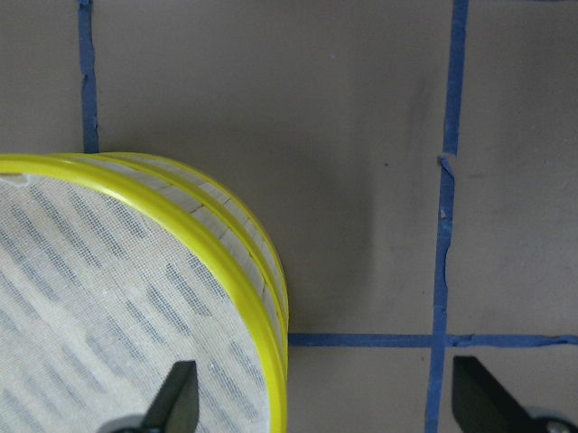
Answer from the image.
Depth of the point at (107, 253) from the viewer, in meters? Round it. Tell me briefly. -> Seen from the camera, the point at (107, 253) lies at a depth of 0.21 meters.
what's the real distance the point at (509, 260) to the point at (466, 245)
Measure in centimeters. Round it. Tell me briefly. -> The 3D distance between the point at (509, 260) and the point at (466, 245) comes to 3 centimeters.
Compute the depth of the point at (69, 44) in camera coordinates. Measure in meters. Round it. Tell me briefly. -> The camera sees the point at (69, 44) at a depth of 0.27 meters.
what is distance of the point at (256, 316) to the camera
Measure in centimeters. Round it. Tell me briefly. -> From the viewpoint of this photo, the point at (256, 316) is 18 centimeters away.
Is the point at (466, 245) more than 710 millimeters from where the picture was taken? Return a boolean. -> false
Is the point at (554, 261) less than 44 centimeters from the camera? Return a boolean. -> true
